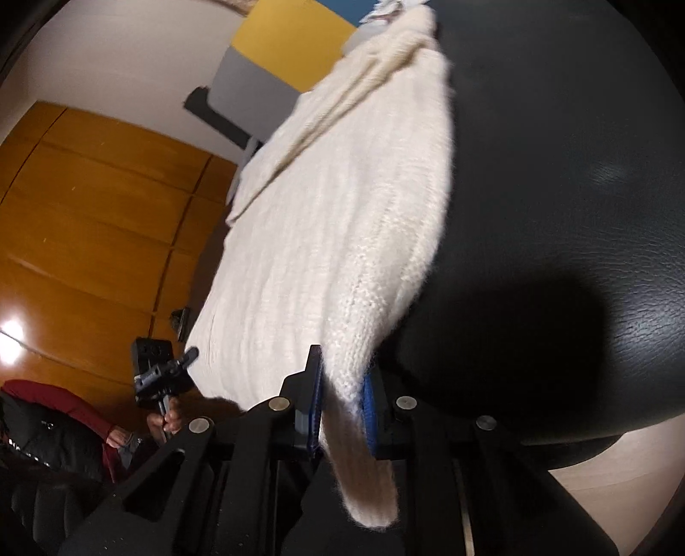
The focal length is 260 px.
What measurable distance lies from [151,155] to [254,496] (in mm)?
1951

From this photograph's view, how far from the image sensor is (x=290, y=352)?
165 mm

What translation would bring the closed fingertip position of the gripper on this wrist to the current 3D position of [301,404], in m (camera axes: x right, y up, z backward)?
(-0.013, -0.003, 0.049)

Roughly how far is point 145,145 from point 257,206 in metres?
1.69

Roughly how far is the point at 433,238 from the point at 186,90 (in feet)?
5.69

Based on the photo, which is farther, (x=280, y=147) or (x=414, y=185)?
(x=280, y=147)

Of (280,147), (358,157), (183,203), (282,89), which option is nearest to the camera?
(358,157)

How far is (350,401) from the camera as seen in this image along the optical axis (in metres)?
0.10

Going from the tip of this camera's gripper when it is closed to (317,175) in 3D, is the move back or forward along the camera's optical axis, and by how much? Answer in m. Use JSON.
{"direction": "forward", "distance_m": 0.096}

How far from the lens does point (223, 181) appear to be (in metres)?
1.60

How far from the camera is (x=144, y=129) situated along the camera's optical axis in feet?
4.01

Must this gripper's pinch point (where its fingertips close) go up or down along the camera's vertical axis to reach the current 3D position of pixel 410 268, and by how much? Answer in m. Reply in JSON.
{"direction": "up", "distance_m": 0.044}

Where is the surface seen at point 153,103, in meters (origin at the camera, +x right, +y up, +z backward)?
(-1.180, 1.171, -1.063)

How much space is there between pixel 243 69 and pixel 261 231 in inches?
42.02

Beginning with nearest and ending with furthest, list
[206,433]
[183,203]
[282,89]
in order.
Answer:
[206,433]
[282,89]
[183,203]

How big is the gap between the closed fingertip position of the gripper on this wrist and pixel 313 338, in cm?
2.5

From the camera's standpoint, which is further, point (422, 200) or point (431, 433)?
point (422, 200)

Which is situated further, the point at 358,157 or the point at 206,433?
the point at 358,157

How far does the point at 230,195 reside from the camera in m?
1.03

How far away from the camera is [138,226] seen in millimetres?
1156

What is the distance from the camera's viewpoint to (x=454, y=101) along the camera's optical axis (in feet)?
0.43

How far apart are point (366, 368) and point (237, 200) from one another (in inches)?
17.11

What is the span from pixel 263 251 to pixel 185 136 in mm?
1794

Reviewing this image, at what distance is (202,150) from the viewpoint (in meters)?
1.53

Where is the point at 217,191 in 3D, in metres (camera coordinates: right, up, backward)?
(-0.810, 0.634, -1.558)

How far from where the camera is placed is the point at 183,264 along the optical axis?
1324 millimetres

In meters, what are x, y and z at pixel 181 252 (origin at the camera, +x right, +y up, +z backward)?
(-0.906, 0.196, -1.326)
